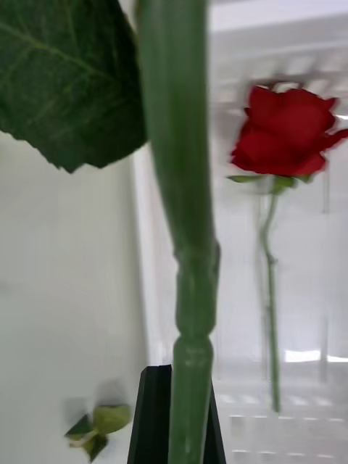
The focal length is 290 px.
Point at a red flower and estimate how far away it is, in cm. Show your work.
Location: (293, 133)
Endpoints: (280, 175), (305, 90)
Size in pixels = √((305 - 280)² + (175 - 90)²) = 89 px
Real size ≈ 6.3 cm
Depth = focal length · real size / size in pixels = 290 · 6.3 / 89 = 20.5 cm
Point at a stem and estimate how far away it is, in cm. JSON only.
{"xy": [271, 305], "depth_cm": 29.0}
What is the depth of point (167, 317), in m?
0.31
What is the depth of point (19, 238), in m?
0.33
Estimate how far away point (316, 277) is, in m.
0.28
